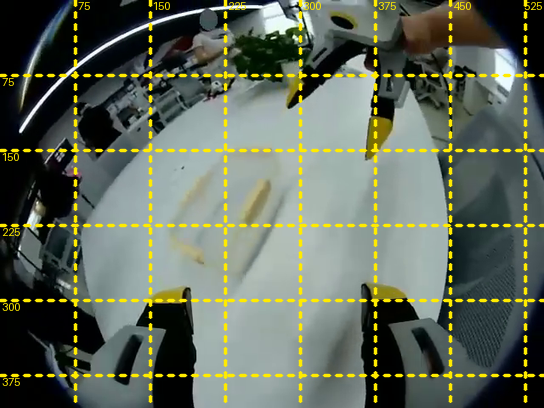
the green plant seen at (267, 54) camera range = 51 cm.
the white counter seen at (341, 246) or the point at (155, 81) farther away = The point at (155, 81).
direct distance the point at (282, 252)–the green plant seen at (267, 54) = 69 cm.
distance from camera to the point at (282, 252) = 23 cm.
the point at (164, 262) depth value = 27 cm.
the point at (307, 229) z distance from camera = 24 cm.
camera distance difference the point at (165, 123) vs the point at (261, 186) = 196 cm.
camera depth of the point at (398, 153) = 28 cm.
